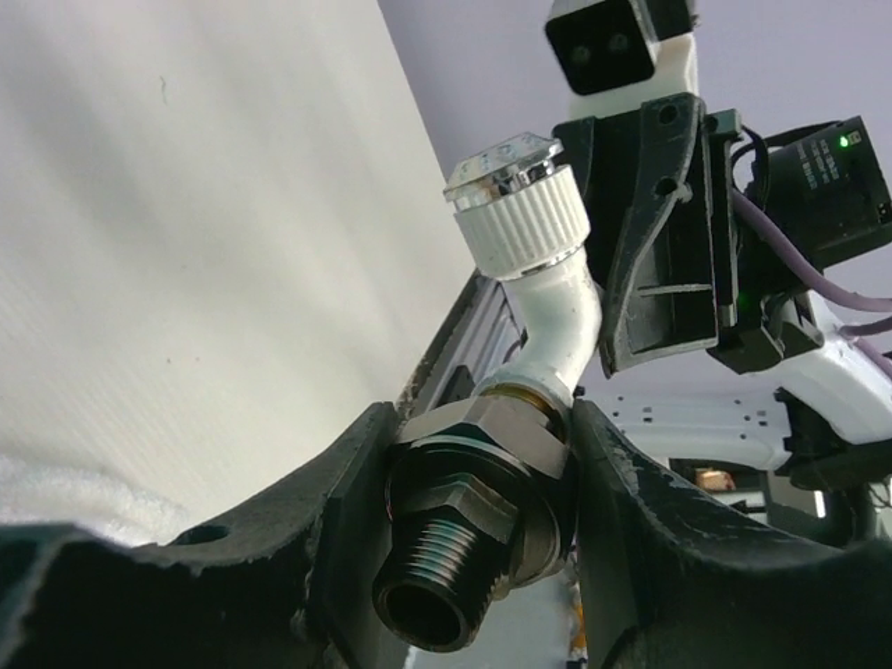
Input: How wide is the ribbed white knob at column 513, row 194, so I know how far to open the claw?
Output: Best guess: 3.4 cm.
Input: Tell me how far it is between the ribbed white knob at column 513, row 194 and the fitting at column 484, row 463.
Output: Estimated: 7.6 cm.
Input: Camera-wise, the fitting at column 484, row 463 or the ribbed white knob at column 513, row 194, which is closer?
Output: The fitting, it seems.
